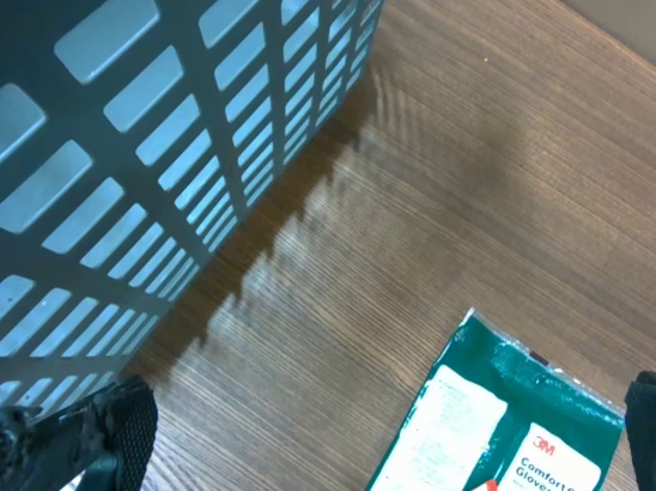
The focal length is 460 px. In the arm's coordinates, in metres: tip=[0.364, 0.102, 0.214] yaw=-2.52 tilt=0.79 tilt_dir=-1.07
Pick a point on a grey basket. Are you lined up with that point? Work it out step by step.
Grey basket: at (141, 96)
Spot straight below the gripper: (348, 396)
Gap right in the image ≈ -0.070 m
Gap up in the image ≈ 0.079 m
Image right, in the arm's axes = (cos(yaw), sin(yaw)) = (cos(-2.52), sin(-2.52)) = (-0.813, -0.582)
Image up, in the arm's axes = (-sin(yaw), cos(yaw)) = (0.582, -0.813)
Move = gap right * image right + gap up * image up = -0.070 * (-0.813, -0.582) + 0.079 * (0.582, -0.813) = (0.103, -0.023) m
Target = tip + move = (0.364, 0.102) + (0.103, -0.023) = (0.467, 0.079) m
Distance to move = sqrt(0.103^2 + (-0.023)^2) = 0.106 m
Lined up (within 0.02 m)? 0.106 >= 0.02, so no
